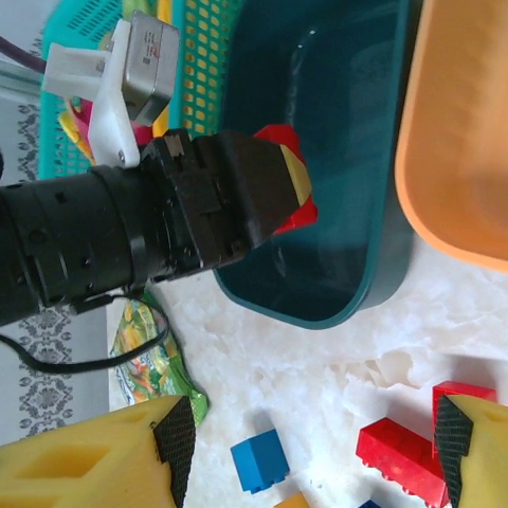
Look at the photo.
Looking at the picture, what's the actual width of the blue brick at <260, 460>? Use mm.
Approximately 43 millimeters.
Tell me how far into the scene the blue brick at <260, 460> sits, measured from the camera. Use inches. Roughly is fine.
Approximately 14 inches.
